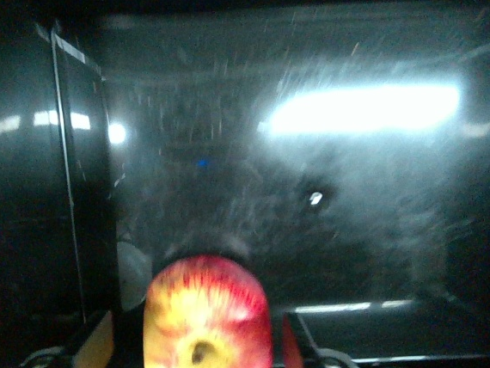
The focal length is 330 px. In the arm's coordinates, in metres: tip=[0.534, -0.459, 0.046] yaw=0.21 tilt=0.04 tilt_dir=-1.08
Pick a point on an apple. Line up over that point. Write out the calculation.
Apple: at (206, 339)
Where the gripper would land: (196, 334)
Offset right in the picture ≈ 0.005 m
Offset up in the picture ≈ 0.006 m
Picture right, in the arm's axes = (cos(yaw), sin(yaw)) = (cos(0.21), sin(0.21)) = (0.978, 0.208)
Picture up, in the arm's axes = (-sin(yaw), cos(yaw)) = (-0.208, 0.978)
Move = offset right × picture right + offset up × picture up = 0.005 × (0.978, 0.208) + 0.006 × (-0.208, 0.978) = (0.004, 0.007) m
New position = tip + move = (0.534, -0.459) + (0.004, 0.007) = (0.538, -0.452) m
Distance to move = √(0.004² + 0.007²) = 0.008 m
Already lined up (within 0.02 m)? 0.008 < 0.02, so yes
